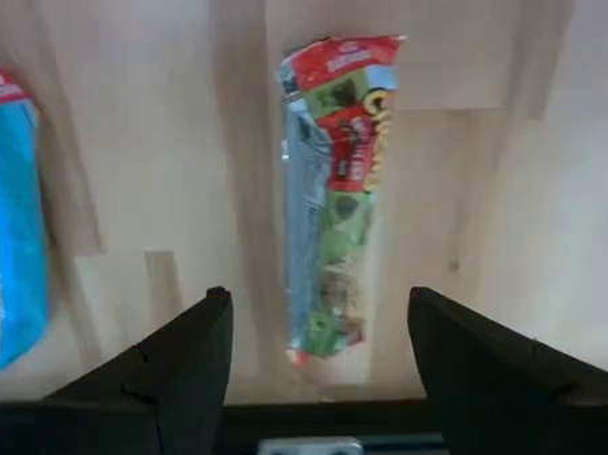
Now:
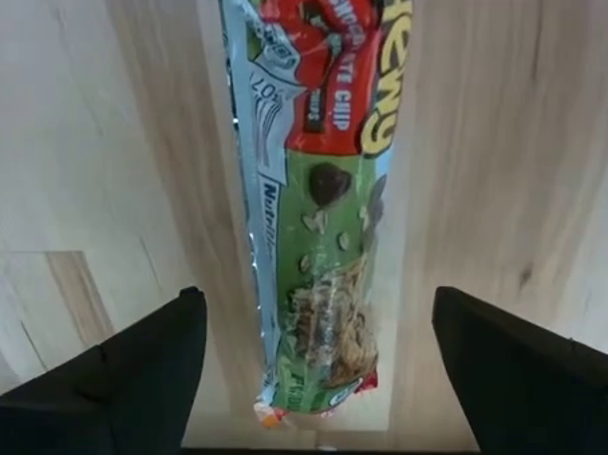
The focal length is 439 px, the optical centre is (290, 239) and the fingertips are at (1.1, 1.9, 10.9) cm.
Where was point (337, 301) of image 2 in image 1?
[348, 274]
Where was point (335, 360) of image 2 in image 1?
[342, 313]
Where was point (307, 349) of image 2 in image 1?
[330, 305]
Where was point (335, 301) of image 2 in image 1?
[346, 274]
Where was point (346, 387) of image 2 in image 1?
[346, 337]
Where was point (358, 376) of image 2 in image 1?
[354, 329]
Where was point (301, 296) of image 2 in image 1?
[328, 269]
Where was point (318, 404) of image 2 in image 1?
[328, 346]
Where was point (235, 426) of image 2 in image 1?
[262, 384]
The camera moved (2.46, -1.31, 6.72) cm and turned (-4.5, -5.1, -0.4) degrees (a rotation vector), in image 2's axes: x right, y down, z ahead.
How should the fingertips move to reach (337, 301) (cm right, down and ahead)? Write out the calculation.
Match in image 1: (348, 274)
Lens distortion: small
With the camera's turn undone = (348, 274) rotated by (4.5, 5.1, 0.4) degrees = (388, 240)
Disparity in y = 240 - 301 = -61 px
Pixels from centre = 240 - 239 = 1 px
Depth = (focal length · move down - pixels from centre · move ahead) / disparity = (439 · (-1.31) - 1 · 6.72) / (-61) = (-575.09 - 6.72) / (-61) = -581.81 / (-61) = 9.5 cm
Right of the camera = (x - centre x) · depth / focal length = (337 - 290) · 9.5 / 439 = 1.0 cm
Down from the camera = (y - centre y) · depth / focal length = (301 - 239) · 9.5 / 439 = 1.3 cm
From the fingertips = (right, down, depth) - fingertips = (1.0, 1.3, 9.5) - (1.1, 1.9, 10.9) = (-0.1, -0.6, -1.4) cm
Would the fingertips close on that exact spot? yes
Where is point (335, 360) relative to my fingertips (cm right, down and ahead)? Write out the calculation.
Match in image 1: (342, 313)
Lens distortion: small
With the camera's turn undone = (342, 313) rotated by (4.5, 5.1, 0.4) degrees = (381, 279)
Disparity in y = 279 - 360 = -81 px
Pixels from centre = 279 - 239 = 40 px
Depth = (focal length · move down - pixels from centre · move ahead) / disparity = (439 · (-1.31) - 40 · 6.72) / (-81) = (-575.09 - 268.8) / (-81) = -843.89 / (-81) = 10.4 cm
Right of the camera = (x - centre x) · depth / focal length = (335 - 290) · 10.4 / 439 = 1.1 cm
Down from the camera = (y - centre y) · depth / focal length = (360 - 239) · 10.4 / 439 = 2.9 cm
From the fingertips = (right, down, depth) - fingertips = (1.1, 2.9, 10.4) - (1.1, 1.9, 10.9) = (0.0, 1.0, -0.5) cm
Would the fingertips close on that exact spot? yes
